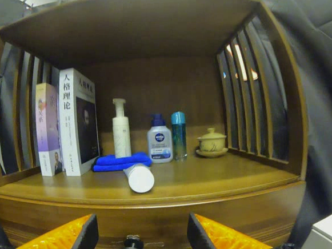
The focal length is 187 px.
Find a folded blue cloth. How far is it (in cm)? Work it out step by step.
Location: (120, 161)
Edges: (95, 164), (151, 159)
Size in pixels = sqrt((151 - 95)^2 + (164 - 159)^2) = 56 px
Actual size ≈ 13.0 cm
Depth = focal length * actual size / size in pixels = 187 * 13.0 / 56 = 43.4 cm
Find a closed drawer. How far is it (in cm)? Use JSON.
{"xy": [147, 227], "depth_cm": 22.2}
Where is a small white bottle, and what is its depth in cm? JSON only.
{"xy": [160, 140], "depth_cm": 46.3}
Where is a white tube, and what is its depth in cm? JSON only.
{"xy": [139, 177], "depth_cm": 25.0}
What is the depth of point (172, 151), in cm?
48.5
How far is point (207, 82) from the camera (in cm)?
56.1
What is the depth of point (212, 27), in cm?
35.3
